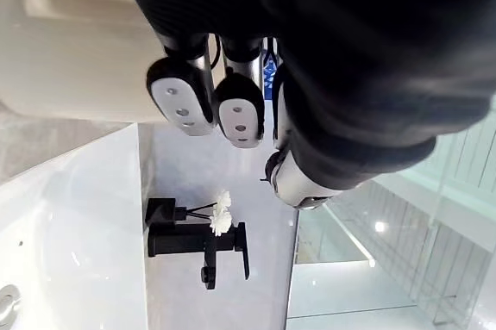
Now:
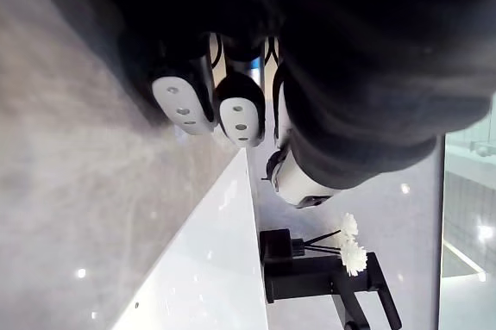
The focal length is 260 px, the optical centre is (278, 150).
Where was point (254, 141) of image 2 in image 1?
on the gripper
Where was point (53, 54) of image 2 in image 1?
out of view
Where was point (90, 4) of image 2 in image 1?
out of view
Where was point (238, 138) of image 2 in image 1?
on the gripper
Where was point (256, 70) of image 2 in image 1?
on the gripper
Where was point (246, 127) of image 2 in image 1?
on the gripper
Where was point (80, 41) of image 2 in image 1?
out of view
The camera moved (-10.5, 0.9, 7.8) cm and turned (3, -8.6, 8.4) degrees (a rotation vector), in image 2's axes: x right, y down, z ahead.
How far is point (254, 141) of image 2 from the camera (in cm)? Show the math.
In image 1: it moves with the camera, so can't triangulate
Depth: about 12.0 cm
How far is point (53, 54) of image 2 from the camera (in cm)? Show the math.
In image 1: out of view, so can't triangulate
Depth: about 6.5 cm
